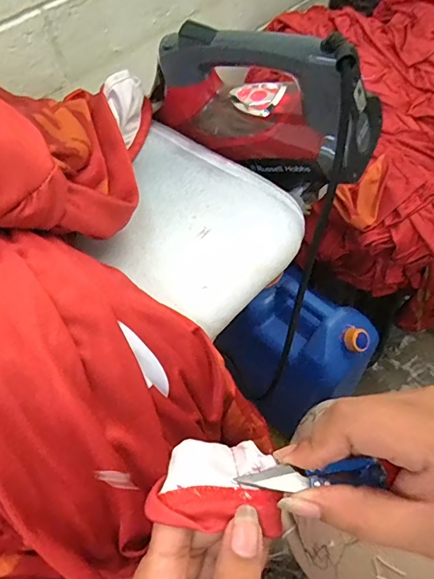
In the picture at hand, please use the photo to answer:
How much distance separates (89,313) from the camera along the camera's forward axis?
27.3 centimetres

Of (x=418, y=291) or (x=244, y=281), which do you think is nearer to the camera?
(x=244, y=281)

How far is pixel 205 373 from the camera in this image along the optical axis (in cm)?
35.5

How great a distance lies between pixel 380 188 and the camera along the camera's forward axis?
2.389 ft

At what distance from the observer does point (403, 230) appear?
0.721m

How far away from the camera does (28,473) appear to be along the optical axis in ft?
0.802

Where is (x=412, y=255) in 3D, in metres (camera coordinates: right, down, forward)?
(0.333, -0.058, 0.746)

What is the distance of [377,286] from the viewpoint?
0.827 metres

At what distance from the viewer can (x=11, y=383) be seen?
0.753 ft

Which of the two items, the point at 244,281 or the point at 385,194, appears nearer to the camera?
the point at 244,281

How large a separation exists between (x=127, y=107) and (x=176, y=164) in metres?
0.084

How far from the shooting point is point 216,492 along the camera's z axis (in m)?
0.200

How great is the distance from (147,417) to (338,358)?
0.498m

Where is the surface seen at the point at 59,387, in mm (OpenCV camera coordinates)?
(-87, 55, 244)

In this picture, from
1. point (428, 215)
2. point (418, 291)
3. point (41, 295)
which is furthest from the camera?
point (418, 291)

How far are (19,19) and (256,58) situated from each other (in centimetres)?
38.1

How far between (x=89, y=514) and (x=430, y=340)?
1081 mm

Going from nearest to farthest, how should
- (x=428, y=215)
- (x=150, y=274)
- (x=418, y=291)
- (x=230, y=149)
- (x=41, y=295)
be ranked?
1. (x=41, y=295)
2. (x=150, y=274)
3. (x=230, y=149)
4. (x=428, y=215)
5. (x=418, y=291)

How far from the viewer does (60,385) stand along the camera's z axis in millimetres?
245

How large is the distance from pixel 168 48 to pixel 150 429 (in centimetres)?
38.3

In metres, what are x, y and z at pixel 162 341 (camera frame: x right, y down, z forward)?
(-0.039, 0.037, 0.317)

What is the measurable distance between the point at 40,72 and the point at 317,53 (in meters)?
0.464

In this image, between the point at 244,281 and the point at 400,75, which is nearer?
the point at 244,281
